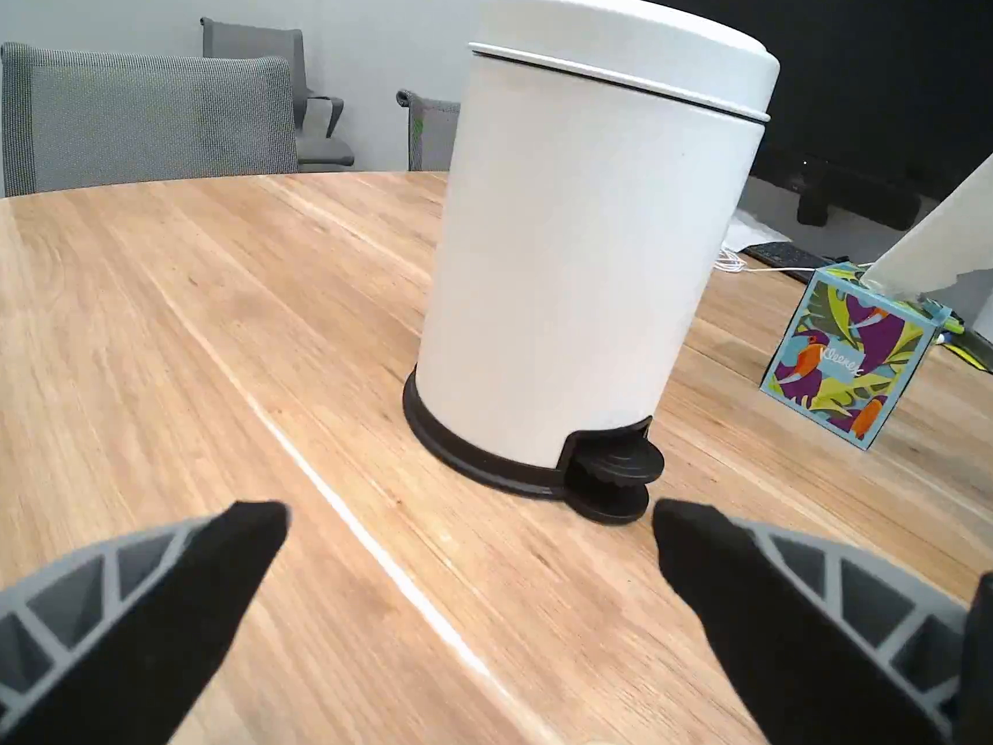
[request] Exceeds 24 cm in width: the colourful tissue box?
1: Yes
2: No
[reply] 2
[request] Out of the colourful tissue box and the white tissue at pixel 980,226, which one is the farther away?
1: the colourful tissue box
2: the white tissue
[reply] 1
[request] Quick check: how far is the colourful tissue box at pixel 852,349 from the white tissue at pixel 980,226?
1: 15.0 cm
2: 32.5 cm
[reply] 1
